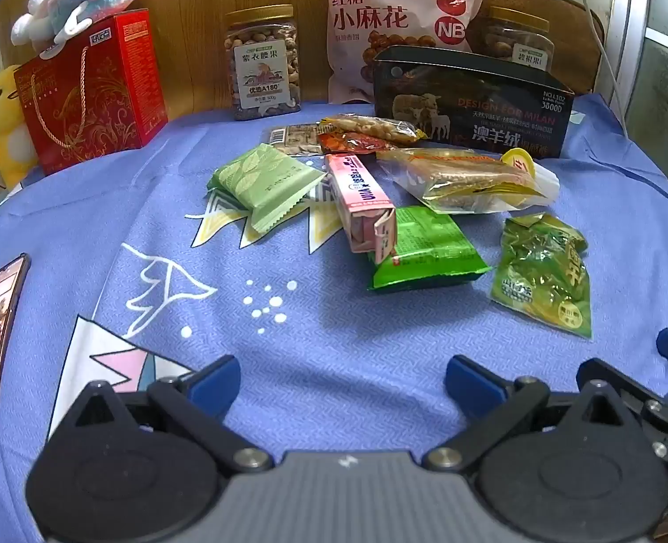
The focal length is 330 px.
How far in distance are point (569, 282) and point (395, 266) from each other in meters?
0.116

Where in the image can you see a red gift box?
(93, 90)

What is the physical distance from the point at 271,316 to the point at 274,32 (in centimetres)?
35.9

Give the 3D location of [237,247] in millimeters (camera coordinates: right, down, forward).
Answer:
(-61, -15, 204)

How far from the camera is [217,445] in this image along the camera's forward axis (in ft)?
0.207

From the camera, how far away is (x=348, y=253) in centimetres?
19.7

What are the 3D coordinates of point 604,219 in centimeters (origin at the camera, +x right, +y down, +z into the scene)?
(24.0, -5.0, 21.7)

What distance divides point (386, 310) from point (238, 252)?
9.9cm

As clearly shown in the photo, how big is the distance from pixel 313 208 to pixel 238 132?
0.196m

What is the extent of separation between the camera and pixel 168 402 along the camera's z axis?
79 millimetres

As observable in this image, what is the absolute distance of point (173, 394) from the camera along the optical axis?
8.2cm

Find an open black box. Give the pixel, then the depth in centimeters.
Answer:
[472,103], 26.7 centimeters

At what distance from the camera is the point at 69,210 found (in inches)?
10.17

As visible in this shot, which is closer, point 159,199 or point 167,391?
point 167,391

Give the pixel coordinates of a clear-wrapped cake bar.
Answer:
(463, 178)

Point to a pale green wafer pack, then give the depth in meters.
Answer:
(265, 187), 0.216 meters

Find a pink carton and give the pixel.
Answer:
(364, 200)

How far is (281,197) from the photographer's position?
0.700 ft

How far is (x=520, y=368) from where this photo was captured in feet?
0.461

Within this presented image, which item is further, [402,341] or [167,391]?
[402,341]

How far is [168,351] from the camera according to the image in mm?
152

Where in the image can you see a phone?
(5, 328)
